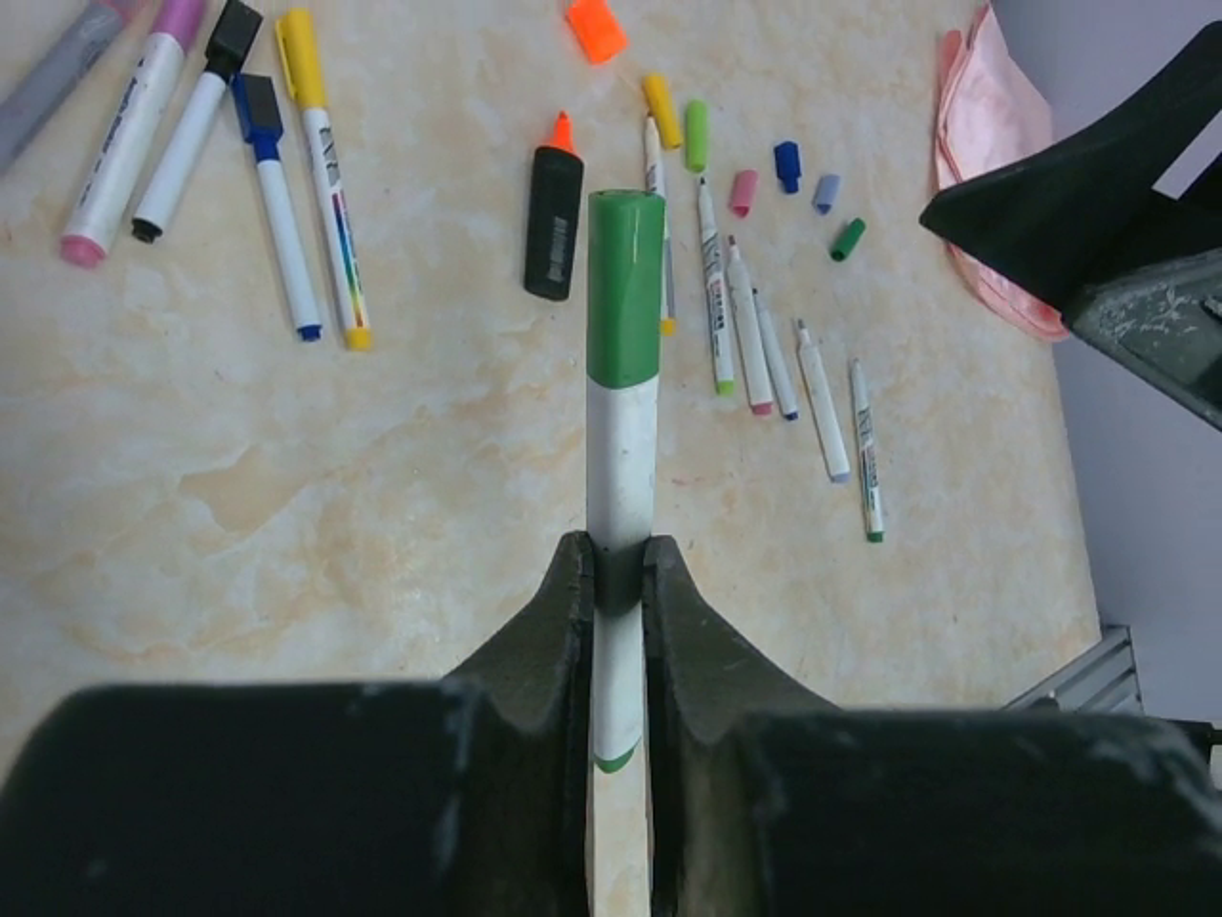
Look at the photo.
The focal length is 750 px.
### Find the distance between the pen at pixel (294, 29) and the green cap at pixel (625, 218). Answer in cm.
26.9 cm

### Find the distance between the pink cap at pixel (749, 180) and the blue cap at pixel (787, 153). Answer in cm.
5.0 cm

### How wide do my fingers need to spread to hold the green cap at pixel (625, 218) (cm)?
1.1 cm

